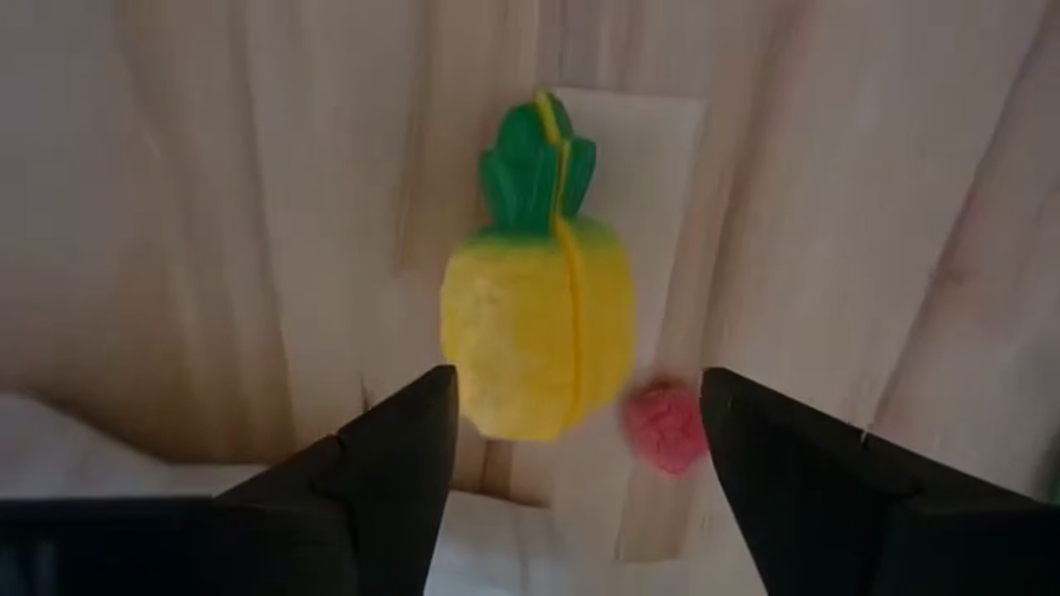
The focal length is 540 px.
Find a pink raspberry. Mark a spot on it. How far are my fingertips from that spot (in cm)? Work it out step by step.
Where the fingertips would meet: pixel (583, 397), depth ~ 11.0 cm
Pink raspberry: pixel (666, 427), depth ~ 16.8 cm
Ahead = object depth - fingertip depth = 16.8 - 11.0 = 5.8 cm
Right of the fingertips ~ 3.1 cm
Down from the fingertips ~ 2.0 cm
Straight-line distance = sqrt(ahead**2 + right**2 + down**2) = sqrt(5.8**2 + 3.1**2 + 2.0**2) = 6.9 cm
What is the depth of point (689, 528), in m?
0.21
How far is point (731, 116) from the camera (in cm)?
14.3
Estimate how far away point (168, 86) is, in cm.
11.9
